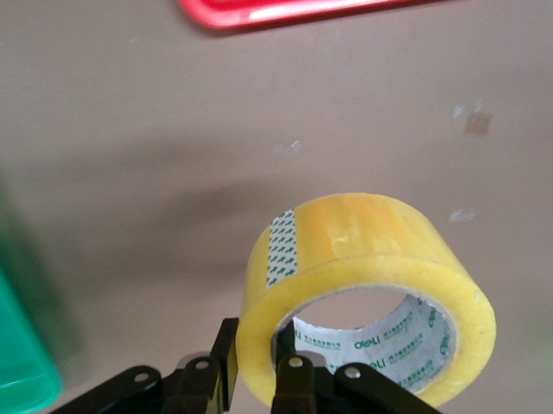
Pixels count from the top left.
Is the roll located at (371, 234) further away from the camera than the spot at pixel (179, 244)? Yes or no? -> no
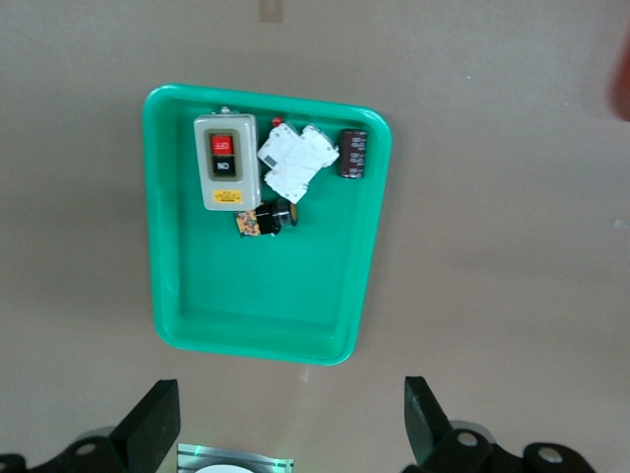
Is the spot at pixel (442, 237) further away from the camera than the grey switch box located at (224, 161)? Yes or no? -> yes
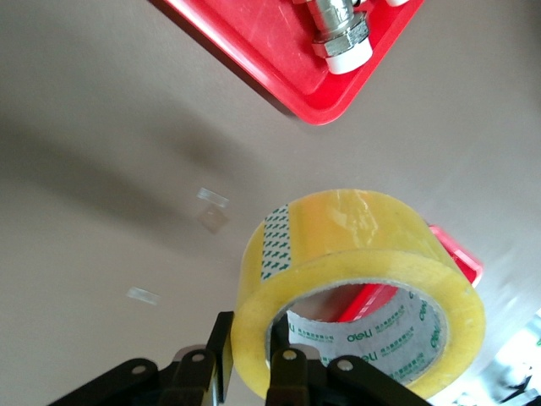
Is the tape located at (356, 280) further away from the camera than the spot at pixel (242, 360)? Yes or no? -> no
